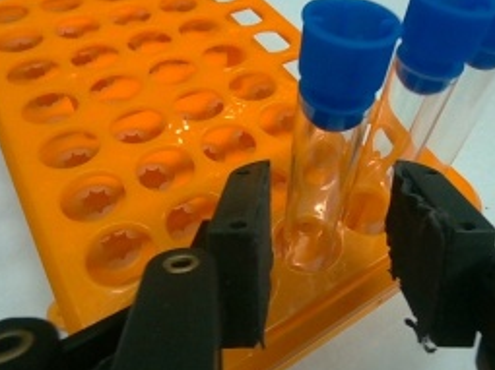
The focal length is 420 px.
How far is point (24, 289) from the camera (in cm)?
15.4
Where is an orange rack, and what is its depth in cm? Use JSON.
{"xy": [131, 51], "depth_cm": 16.9}
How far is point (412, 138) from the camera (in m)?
0.09
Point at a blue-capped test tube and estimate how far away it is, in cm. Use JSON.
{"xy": [451, 8], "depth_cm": 7.4}
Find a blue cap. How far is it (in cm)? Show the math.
Position in the image: (352, 30)
Edge pixels: (299, 60), (386, 67)
Span in pixels = sqrt((386 - 299)^2 + (67 - 60)^2) = 87 px
Real span ≈ 1.4 cm
Distance = focal length * real span / span in pixels = 420 * 1.4 / 87 = 6.8 cm
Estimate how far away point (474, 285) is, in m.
0.07
